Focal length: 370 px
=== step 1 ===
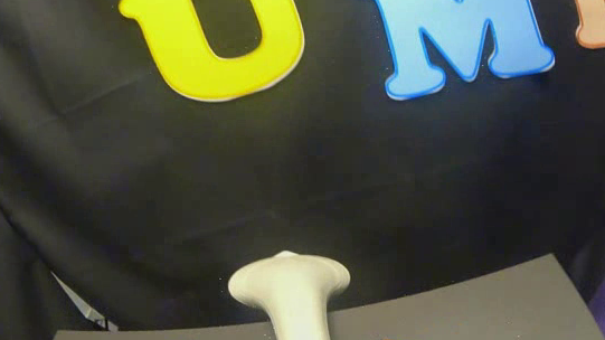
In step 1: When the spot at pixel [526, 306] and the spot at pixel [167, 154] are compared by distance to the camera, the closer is the spot at pixel [526, 306].
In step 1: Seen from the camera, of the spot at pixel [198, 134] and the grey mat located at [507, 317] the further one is the spot at pixel [198, 134].
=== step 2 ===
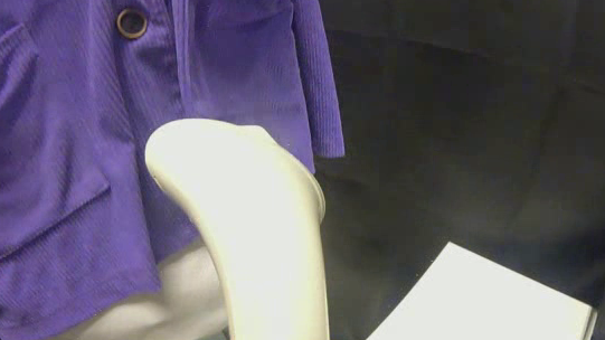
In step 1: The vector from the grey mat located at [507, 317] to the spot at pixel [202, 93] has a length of 0.590m.
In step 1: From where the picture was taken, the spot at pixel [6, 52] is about 0.509m away.
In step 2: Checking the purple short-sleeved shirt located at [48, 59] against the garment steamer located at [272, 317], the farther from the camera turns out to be the purple short-sleeved shirt.
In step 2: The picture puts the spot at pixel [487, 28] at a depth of 0.529m.
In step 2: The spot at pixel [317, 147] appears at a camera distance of 0.373m.
